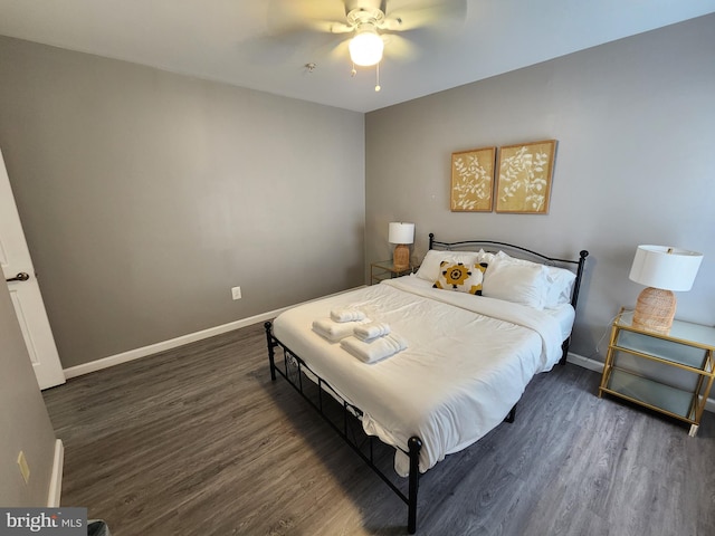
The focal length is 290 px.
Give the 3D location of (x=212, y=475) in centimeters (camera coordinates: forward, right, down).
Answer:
(170, -84, 121)

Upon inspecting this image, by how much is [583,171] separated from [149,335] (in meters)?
4.30

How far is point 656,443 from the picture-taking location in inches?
72.9

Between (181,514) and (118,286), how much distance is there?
2.08 meters

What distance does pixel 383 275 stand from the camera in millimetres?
4250

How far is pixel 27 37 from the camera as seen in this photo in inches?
81.0

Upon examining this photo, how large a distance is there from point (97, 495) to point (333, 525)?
1.30 m

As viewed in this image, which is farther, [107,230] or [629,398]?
[107,230]

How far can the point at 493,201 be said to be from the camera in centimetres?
304

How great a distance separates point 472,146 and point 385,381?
2706 millimetres

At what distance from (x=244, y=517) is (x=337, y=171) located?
3660 mm

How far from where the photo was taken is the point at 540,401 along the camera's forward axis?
2.24m

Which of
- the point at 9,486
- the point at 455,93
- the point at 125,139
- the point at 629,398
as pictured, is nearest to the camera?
the point at 9,486

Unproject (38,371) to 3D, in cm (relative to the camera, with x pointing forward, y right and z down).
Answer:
(236, -258, 84)

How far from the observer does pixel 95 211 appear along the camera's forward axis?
2.50 meters

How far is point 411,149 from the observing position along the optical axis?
12.1ft

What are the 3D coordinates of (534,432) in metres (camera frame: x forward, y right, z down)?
(1.95, 1.18, 1.10)

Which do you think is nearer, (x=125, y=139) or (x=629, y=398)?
(x=629, y=398)

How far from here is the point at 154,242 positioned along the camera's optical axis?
2.81 m

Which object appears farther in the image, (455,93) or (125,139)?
(455,93)

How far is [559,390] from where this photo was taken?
2.37 meters

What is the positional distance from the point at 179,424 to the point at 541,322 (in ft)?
8.85

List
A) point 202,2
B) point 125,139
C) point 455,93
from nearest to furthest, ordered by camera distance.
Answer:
1. point 202,2
2. point 125,139
3. point 455,93
